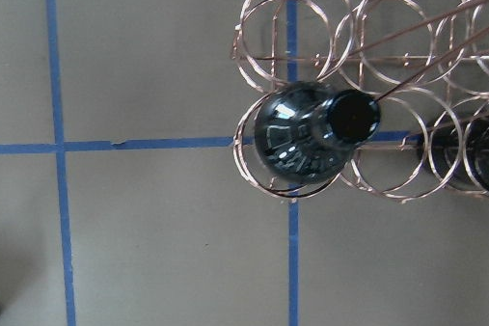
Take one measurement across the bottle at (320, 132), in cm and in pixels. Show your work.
True span ≈ 6.6 cm
Edges: (275, 92), (349, 159)
Span in the image = √((349 − 275)² + (159 − 92)²) = 100 px
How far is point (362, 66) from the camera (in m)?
0.445
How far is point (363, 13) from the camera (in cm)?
43.8
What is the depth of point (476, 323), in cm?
47.6
